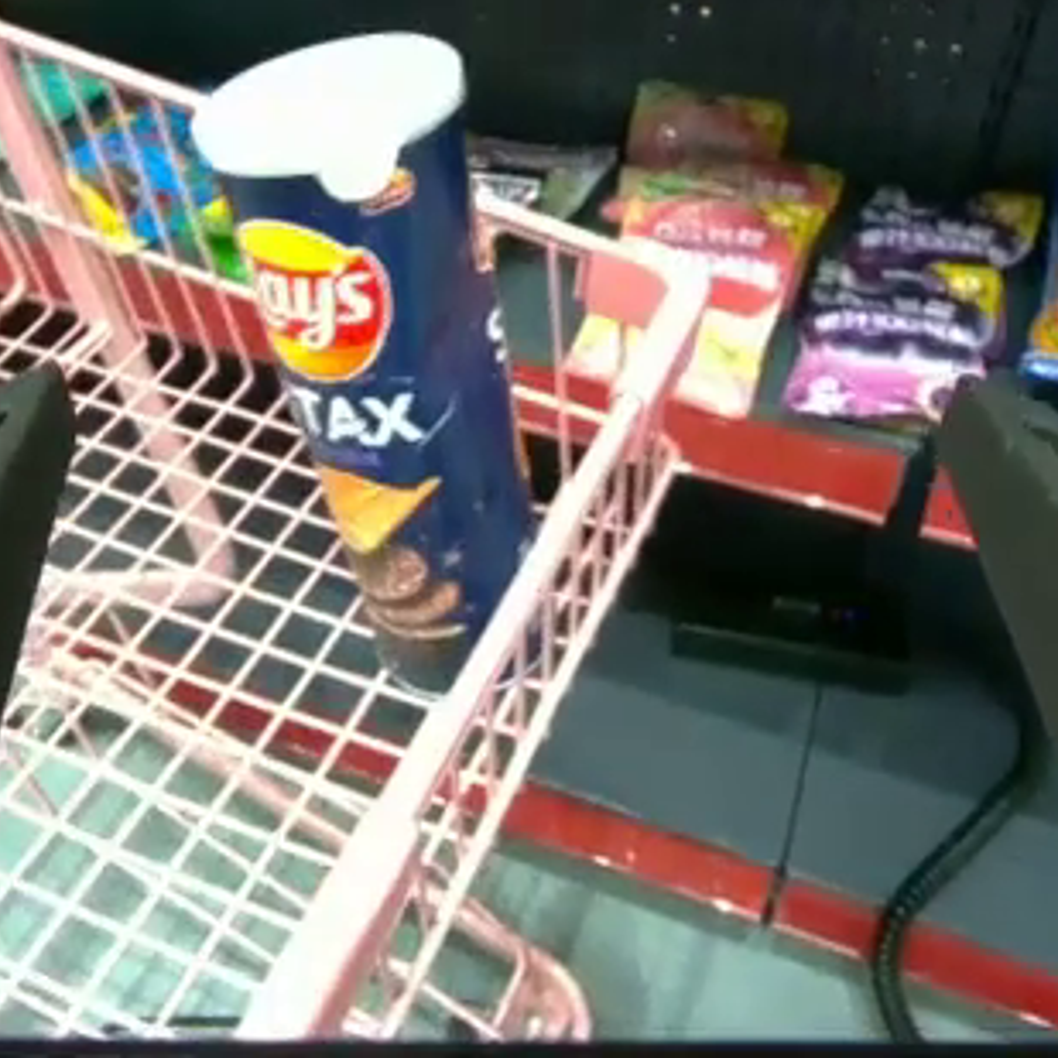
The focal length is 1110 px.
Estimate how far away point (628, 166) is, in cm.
82.1
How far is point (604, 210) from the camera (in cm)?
78.0
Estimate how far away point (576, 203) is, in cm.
78.1
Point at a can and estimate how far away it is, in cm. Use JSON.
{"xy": [330, 131], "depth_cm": 26.1}
